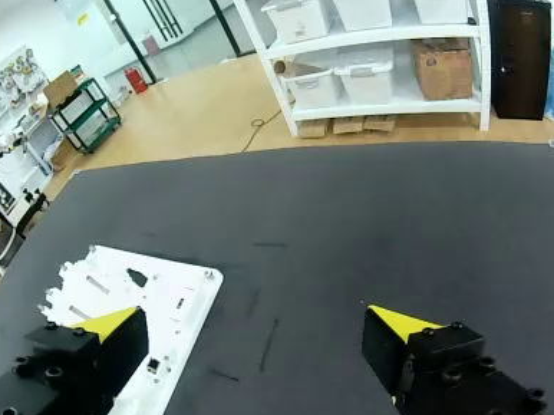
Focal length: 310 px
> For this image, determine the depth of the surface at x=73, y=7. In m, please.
around 2.759 m
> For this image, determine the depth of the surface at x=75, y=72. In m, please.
around 2.521 m
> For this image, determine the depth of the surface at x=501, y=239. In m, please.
around 0.256 m
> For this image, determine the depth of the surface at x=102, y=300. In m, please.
around 0.388 m
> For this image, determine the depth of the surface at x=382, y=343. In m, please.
around 0.094 m
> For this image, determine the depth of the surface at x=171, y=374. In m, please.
around 0.273 m
